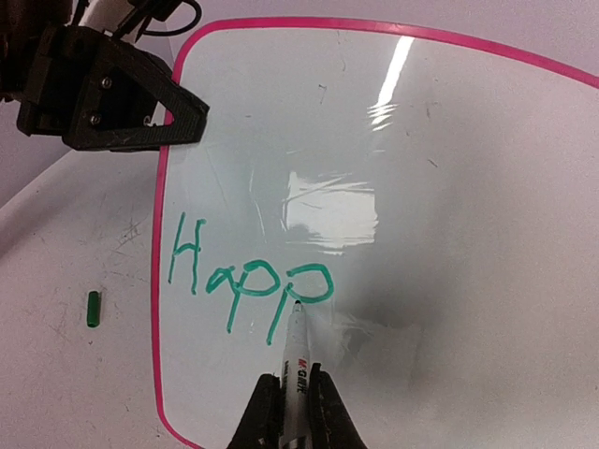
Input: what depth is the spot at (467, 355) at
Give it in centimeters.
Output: 13.2 cm
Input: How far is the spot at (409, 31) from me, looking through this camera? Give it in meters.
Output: 0.118 m
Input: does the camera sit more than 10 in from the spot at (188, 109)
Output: no
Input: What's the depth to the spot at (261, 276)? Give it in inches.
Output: 6.2 in
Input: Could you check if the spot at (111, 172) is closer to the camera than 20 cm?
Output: no
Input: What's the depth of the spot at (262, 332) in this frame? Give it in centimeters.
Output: 16.2 cm
